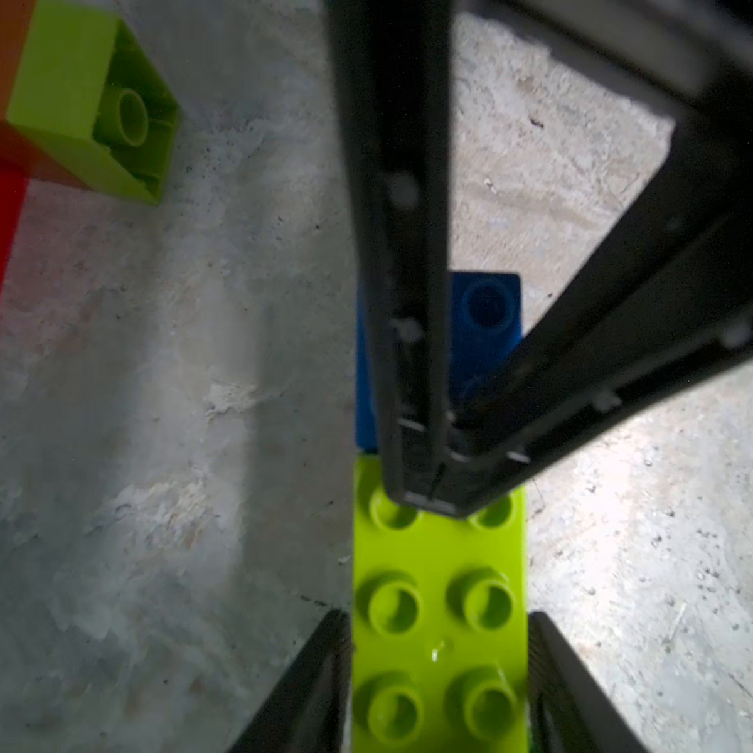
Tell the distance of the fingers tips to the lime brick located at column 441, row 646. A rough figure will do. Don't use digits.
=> Two centimetres.
